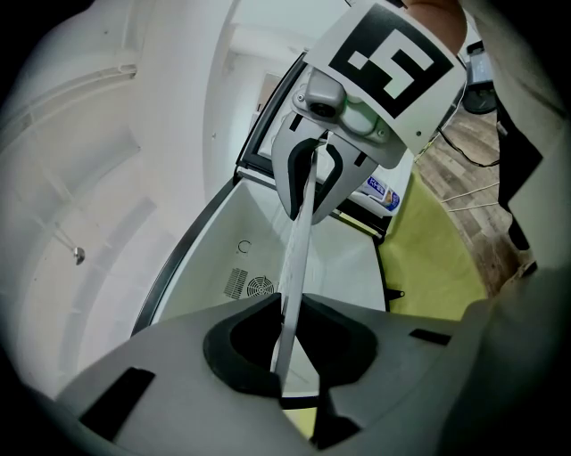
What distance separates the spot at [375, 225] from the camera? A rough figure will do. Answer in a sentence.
In this image, the depth of the spot at [375, 225] is roughly 36 centimetres.
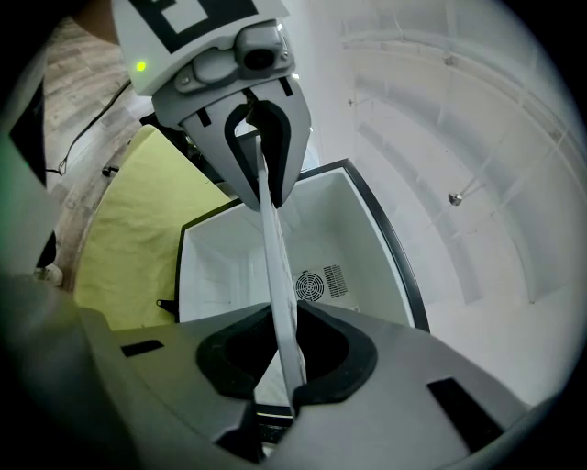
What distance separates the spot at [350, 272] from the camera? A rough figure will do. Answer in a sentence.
In this image, the depth of the spot at [350, 272] is roughly 36 centimetres.
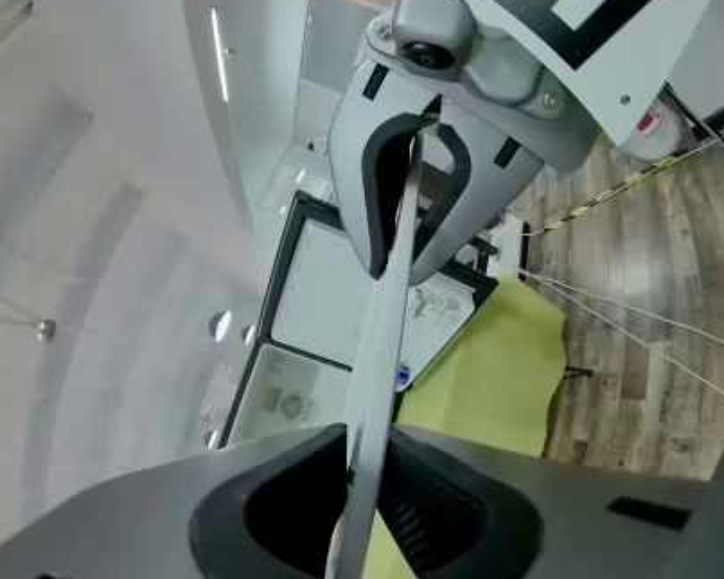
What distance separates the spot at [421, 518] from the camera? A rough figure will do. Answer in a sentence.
In this image, the depth of the spot at [421, 518] is roughly 7 centimetres.
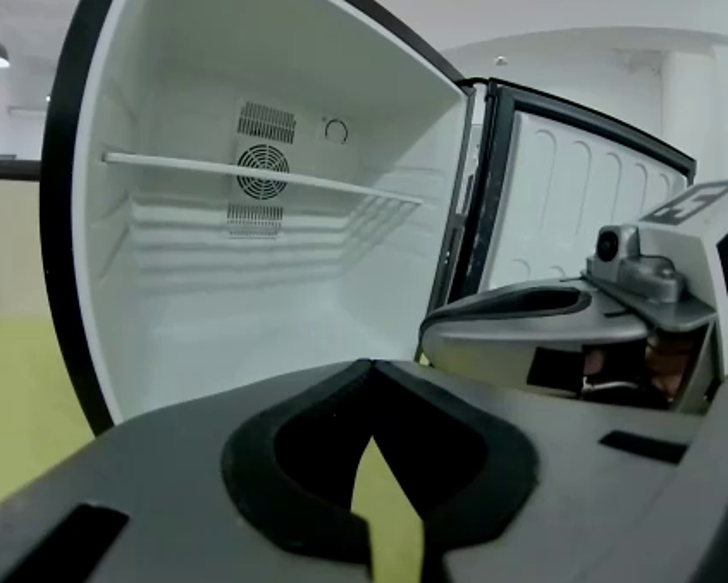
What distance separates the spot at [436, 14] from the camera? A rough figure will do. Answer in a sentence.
In this image, the depth of the spot at [436, 14] is roughly 136 centimetres.
